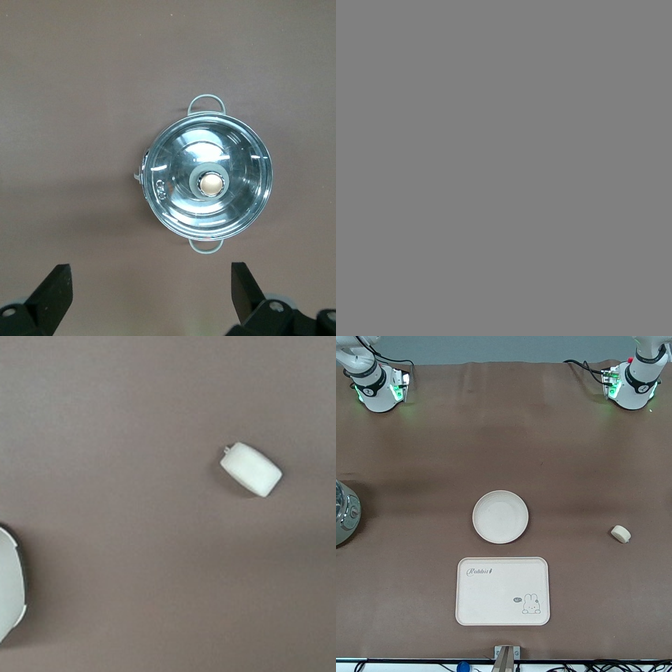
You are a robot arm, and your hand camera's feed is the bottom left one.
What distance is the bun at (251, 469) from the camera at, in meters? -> ~0.560m.
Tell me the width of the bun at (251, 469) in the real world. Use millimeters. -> ~40mm.
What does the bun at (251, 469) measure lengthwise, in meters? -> ~0.067m.
